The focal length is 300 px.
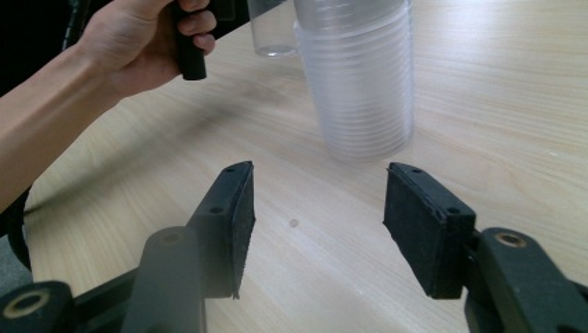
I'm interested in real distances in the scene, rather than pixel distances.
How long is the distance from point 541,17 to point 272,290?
0.358 metres

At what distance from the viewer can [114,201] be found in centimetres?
26.4

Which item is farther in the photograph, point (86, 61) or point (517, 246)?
point (86, 61)

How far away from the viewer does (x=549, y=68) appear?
23.7 cm

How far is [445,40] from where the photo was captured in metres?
0.313

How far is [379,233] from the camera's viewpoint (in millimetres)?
172

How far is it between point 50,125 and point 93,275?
0.405 feet

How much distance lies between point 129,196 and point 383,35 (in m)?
0.239

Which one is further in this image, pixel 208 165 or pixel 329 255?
pixel 208 165

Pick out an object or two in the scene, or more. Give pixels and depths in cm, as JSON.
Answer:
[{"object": "held cup", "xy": [272, 32], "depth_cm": 28.3}]

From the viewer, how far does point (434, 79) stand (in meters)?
0.268

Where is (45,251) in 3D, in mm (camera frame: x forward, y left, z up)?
(241, 200, -69)

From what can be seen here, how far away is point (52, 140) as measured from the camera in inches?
9.52

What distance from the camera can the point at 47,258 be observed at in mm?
234

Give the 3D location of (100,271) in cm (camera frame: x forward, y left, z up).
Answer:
(20.9, 13.5, -7.4)

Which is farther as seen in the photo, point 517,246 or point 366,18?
point 366,18

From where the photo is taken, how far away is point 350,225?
18.2 cm

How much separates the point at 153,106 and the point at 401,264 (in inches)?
14.40
